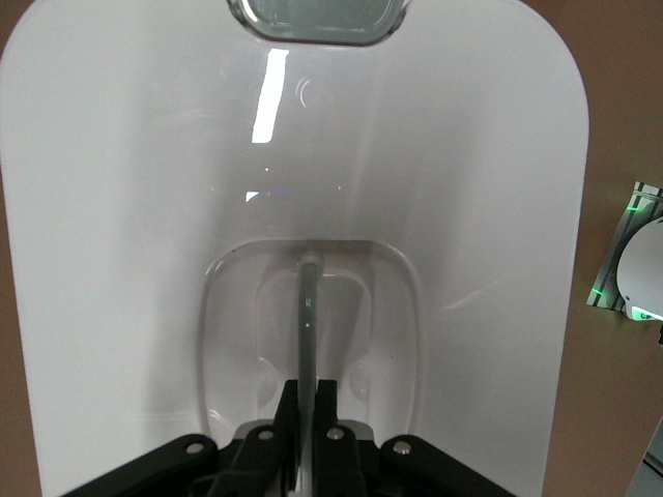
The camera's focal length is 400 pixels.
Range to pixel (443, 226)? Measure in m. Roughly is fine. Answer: 0.17 meters.
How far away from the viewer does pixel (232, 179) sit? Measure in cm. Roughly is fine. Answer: Close to 16 centimeters.
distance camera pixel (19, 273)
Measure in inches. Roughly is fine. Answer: It's 6 inches away.
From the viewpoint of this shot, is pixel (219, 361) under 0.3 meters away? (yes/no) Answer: Yes.
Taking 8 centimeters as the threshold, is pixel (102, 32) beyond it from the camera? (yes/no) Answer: Yes.
